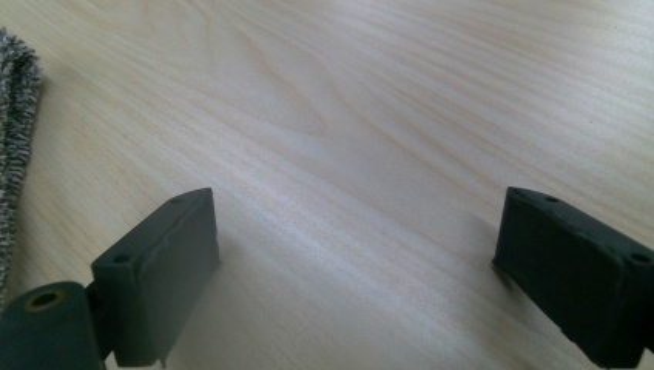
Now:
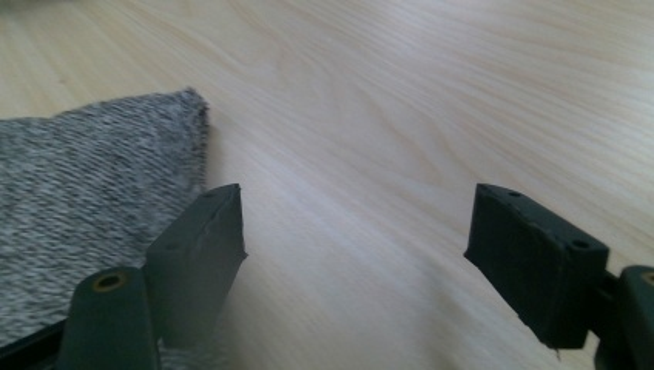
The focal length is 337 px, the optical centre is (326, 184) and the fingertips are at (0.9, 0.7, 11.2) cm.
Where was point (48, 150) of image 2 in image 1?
out of view
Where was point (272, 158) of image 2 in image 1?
[122, 115]
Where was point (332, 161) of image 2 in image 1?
[196, 114]
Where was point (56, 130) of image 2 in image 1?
out of view
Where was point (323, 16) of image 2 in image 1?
out of view
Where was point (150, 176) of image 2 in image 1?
out of view
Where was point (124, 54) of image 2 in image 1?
out of view
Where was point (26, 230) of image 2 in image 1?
out of view
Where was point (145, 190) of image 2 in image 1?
out of view
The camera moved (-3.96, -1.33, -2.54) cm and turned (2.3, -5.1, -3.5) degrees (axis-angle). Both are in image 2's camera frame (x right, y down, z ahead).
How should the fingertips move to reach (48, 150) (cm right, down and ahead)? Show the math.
Match in image 1: out of view, so can't triangulate
Depth by eye ≈ 13.8 cm
Right of the camera = (x − centre x) × depth / focal length = (48 − 326) × 13.8 / 337 = -11.4 cm
Down from the camera = (y − centre y) × depth / focal length = (150 − 184) × 13.8 / 337 = -1.4 cm
Offset = (right, down, depth) − fingertips = (-11.4, -1.4, 13.8) − (0.9, 0.7, 11.2) = (-12.3, -2.1, 2.6) cm
Would the fingertips close on that exact spot? no
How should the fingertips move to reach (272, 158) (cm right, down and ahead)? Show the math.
Match in image 1: (122, 115)
Lens distortion: small
With the camera's turn undone = (122, 115) rotated by (-2.3, 5.1, 3.5) degrees = (166, 121)
Shift in x = 166 − 272 = -106 px
Pixels from centre = 166 − 326 = -160 px
Depth = (focal length × move right − pixels from centre × move ahead) / shift = (337 × (-3.96) − (-160) × (-2.54)) / (-106) = (-1334.52 − 406.4) / (-106) = -1740.92 / (-106) = 16.4 cm
Right of the camera = (x − centre x) × depth / focal length = (272 − 326) × 16.4 / 337 = -2.6 cm
Down from the camera = (y − centre y) × depth / focal length = (158 − 184) × 16.4 / 337 = -1.3 cm
Offset = (right, down, depth) − fingertips = (-2.6, -1.3, 16.4) − (0.9, 0.7, 11.2) = (-3.5, -2.0, 5.2) cm
Would the fingertips close on that exact spot? no
